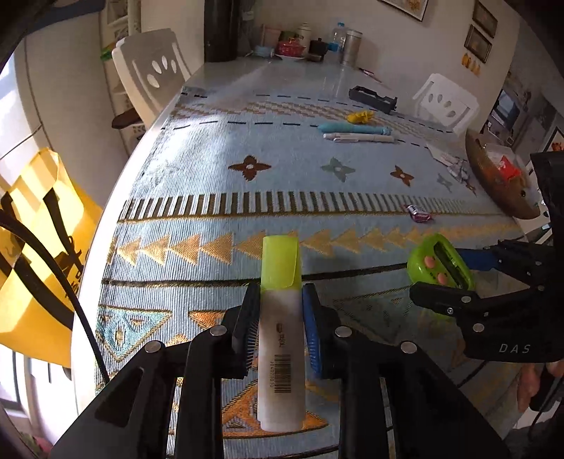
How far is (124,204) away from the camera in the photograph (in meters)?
0.17

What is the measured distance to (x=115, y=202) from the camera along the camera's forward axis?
0.18 m

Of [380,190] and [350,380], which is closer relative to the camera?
[350,380]

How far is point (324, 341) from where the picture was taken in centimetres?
7.0

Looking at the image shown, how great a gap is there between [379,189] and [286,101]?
0.24 meters

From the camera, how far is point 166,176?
0.664 feet

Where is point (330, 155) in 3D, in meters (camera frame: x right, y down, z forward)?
(0.063, -0.099, 0.251)

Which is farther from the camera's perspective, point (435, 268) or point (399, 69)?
point (399, 69)

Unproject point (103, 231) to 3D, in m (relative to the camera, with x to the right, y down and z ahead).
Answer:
(-0.167, -0.004, 0.156)

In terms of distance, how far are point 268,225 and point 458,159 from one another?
1.572 ft

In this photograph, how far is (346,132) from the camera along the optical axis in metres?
0.29

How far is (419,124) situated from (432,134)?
41 mm

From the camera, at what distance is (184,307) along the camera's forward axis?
13.4 centimetres

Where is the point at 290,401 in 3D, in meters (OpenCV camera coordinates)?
(0.005, 0.079, 0.081)

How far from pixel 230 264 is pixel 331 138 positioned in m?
0.22

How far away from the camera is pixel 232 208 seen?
0.613ft

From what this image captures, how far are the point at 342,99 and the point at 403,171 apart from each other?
0.817ft

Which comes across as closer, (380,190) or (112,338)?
(112,338)

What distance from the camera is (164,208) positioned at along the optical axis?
0.584 ft

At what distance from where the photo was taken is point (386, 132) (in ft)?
0.98

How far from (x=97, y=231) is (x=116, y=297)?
0.253 feet

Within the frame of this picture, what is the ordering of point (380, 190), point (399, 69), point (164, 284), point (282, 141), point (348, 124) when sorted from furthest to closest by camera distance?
point (399, 69), point (348, 124), point (282, 141), point (380, 190), point (164, 284)

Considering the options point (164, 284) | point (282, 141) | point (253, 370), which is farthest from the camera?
point (282, 141)
